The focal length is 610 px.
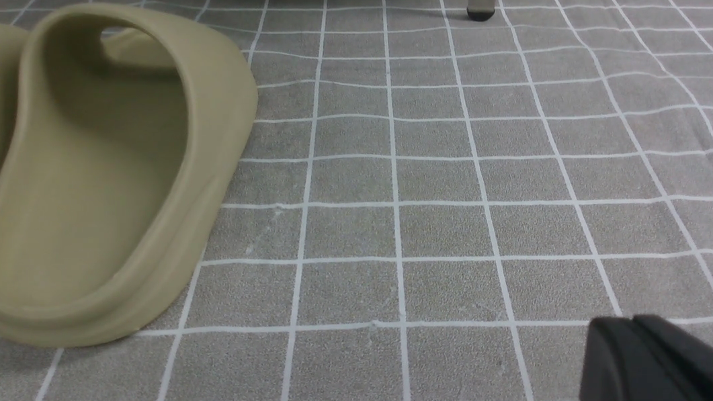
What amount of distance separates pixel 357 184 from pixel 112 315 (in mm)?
142

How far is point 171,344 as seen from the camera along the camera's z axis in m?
0.264

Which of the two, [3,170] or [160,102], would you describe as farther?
[160,102]

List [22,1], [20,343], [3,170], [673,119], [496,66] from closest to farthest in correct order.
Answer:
[20,343] < [3,170] < [673,119] < [496,66] < [22,1]

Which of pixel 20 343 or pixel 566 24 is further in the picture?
pixel 566 24

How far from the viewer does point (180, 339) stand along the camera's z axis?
265 mm

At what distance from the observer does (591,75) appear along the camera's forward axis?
41.3 centimetres

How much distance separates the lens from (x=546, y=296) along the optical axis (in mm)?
277

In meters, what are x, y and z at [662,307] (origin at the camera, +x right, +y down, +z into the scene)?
(0.139, 0.049, 0.271)

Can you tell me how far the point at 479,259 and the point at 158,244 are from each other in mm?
148

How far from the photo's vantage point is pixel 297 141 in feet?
1.207

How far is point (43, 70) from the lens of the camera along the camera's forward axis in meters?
0.329

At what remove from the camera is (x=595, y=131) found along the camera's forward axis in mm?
367

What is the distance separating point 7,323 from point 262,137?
0.170 m

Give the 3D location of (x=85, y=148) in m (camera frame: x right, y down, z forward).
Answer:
(-0.146, -0.028, 0.339)

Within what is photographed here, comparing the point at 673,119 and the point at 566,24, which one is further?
the point at 566,24

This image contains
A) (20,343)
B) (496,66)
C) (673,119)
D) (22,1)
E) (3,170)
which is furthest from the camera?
(22,1)

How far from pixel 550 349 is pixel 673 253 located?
9.1 centimetres

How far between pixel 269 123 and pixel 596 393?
0.314m

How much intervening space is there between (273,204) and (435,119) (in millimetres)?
120

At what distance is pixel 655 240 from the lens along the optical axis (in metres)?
0.301

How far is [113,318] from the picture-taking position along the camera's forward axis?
0.256 m

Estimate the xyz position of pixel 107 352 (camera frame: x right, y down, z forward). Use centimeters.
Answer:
(-10.5, 6.4, 26.2)
